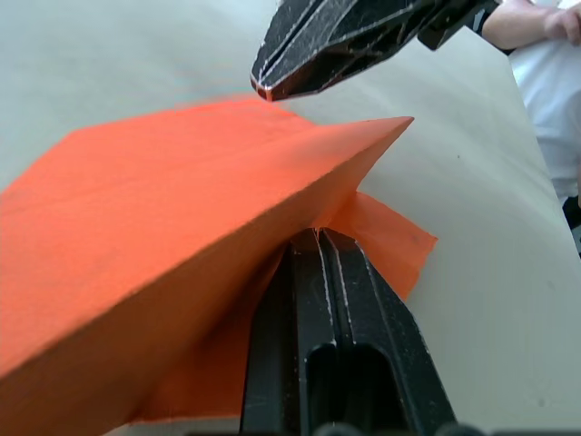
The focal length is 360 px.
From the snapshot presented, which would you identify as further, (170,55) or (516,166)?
(516,166)

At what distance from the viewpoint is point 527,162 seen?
287mm

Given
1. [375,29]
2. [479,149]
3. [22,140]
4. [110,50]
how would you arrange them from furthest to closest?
[479,149] > [110,50] > [22,140] > [375,29]

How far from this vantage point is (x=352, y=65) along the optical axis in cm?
8.7

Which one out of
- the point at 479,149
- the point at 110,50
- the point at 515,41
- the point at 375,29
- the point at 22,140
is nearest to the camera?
the point at 375,29

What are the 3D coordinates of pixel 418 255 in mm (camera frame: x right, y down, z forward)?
(49, 15, 136)

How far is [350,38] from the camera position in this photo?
7.6cm

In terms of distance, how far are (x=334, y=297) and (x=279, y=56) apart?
0.06m

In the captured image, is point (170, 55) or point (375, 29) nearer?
point (375, 29)

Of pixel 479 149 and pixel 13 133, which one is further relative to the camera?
pixel 479 149

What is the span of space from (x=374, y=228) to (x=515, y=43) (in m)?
0.84

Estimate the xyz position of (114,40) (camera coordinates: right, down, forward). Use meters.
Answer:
(-0.080, -0.080, 0.160)

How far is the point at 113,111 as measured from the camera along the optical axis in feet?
0.42

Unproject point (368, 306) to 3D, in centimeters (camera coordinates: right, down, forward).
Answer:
(1.3, 1.6, 6.2)

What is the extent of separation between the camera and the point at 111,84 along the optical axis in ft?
0.46

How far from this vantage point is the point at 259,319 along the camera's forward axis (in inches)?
2.54

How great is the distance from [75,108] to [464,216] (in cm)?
17.9

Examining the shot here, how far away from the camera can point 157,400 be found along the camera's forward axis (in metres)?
0.07

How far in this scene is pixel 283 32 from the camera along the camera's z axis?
0.265 ft

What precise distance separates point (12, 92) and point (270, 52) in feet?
0.31

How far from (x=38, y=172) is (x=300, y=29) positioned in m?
0.08

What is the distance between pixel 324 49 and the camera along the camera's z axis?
0.08 meters

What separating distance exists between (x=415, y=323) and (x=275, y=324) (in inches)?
0.95
